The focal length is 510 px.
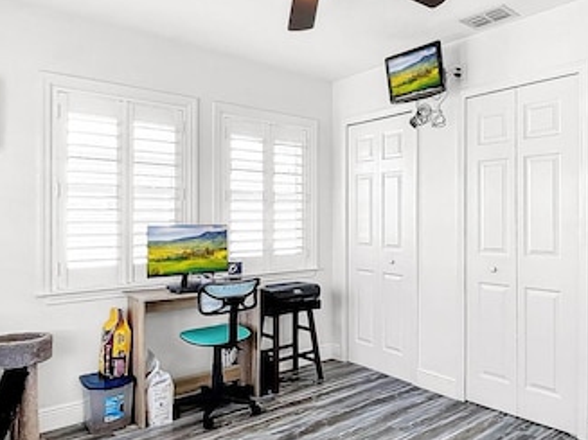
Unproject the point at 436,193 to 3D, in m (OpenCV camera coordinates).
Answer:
(1.12, -0.21, 3.85)

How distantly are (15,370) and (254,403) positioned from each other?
1.43m

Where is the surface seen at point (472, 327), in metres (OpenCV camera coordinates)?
(1.31, 0.79, 3.57)

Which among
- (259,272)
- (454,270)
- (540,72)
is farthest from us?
(259,272)

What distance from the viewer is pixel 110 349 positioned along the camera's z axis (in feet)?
11.6

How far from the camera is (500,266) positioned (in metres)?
3.36

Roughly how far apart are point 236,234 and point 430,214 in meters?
1.59

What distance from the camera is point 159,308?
3.77 metres

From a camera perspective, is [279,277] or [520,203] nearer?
[520,203]

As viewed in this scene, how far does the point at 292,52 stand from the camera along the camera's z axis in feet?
13.5

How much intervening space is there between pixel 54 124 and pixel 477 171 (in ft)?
9.27

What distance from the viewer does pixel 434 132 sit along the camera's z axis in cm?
384

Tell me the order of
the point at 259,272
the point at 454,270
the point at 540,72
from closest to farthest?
the point at 540,72 → the point at 454,270 → the point at 259,272

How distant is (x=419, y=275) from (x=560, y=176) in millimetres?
1394

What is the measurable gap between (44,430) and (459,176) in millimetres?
3223

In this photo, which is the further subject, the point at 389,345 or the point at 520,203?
the point at 389,345

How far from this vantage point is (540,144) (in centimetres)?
310

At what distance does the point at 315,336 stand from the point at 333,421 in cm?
96

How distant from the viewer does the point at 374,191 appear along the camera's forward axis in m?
4.42

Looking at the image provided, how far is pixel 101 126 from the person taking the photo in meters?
3.68

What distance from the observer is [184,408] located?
3.70m

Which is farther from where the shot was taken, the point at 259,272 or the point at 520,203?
the point at 259,272

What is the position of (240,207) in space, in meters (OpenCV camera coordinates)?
(-0.41, -0.10, 4.31)
